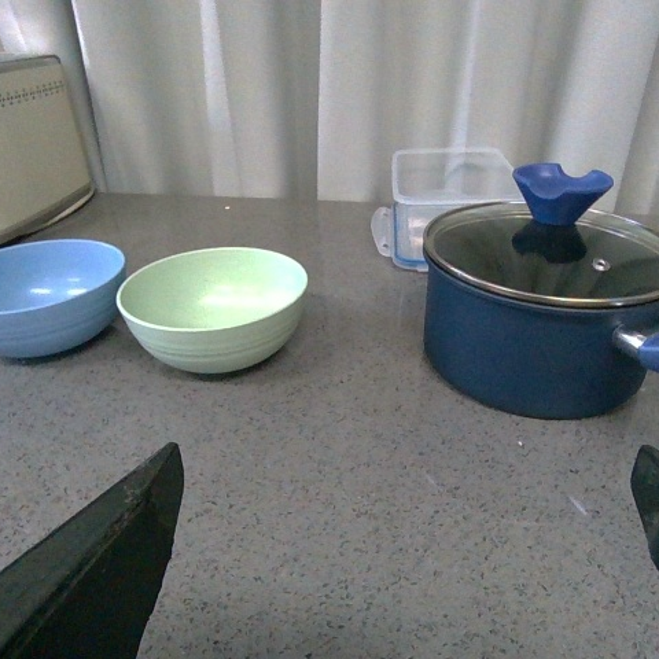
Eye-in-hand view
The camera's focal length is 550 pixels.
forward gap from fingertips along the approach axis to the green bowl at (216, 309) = 0.318 m
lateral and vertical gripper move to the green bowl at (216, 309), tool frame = 0.119 m left, then 0.134 m down
